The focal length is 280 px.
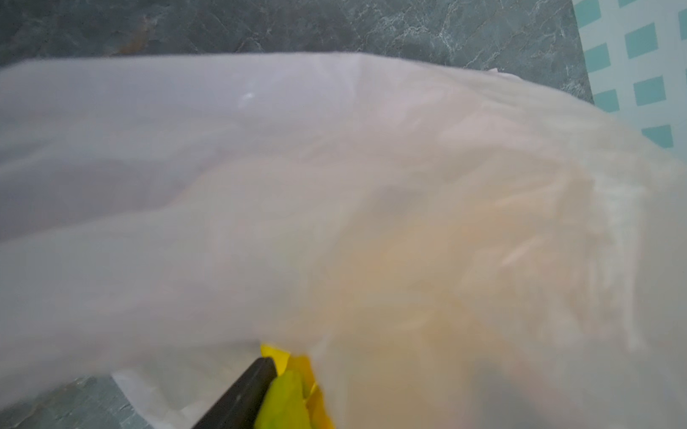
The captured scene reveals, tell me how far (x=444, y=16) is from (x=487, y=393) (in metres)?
0.30

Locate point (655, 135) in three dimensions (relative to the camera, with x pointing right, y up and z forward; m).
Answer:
(0.423, 0.100, 0.340)

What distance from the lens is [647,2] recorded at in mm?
300

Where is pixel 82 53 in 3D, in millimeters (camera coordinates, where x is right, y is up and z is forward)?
(-152, 89, 184)

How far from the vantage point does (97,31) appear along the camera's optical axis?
185mm

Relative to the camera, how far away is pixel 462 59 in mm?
274

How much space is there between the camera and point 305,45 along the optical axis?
22.4 centimetres

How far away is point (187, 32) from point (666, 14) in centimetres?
49.7

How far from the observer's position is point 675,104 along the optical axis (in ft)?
1.02

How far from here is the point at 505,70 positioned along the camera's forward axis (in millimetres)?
295

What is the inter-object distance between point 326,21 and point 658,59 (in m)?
0.41

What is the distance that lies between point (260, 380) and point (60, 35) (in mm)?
219

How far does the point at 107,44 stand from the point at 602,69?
54.7 centimetres

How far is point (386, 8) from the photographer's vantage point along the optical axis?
0.24 meters

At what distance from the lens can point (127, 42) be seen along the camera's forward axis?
0.623ft

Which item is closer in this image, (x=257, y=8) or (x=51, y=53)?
(x=51, y=53)

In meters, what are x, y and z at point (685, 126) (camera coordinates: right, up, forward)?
(0.430, 0.103, 0.312)

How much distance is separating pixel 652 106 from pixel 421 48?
343mm

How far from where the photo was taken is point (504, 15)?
0.29m
